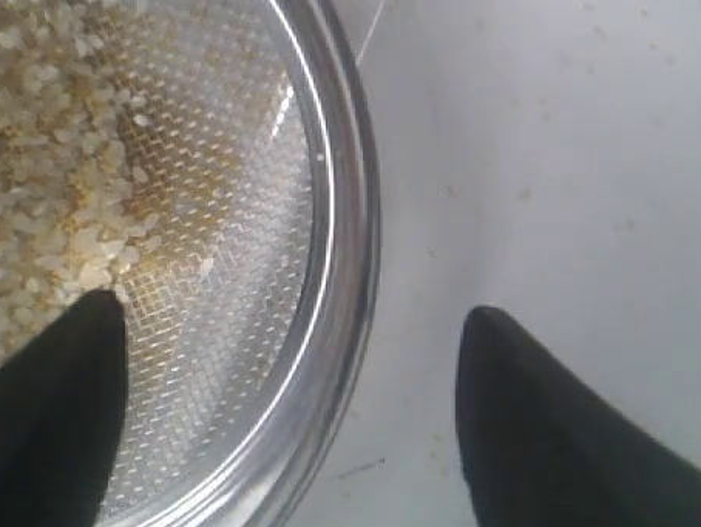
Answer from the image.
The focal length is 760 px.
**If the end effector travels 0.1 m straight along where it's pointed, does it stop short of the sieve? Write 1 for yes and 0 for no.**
0

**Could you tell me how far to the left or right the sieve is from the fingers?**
0.012 m to the left

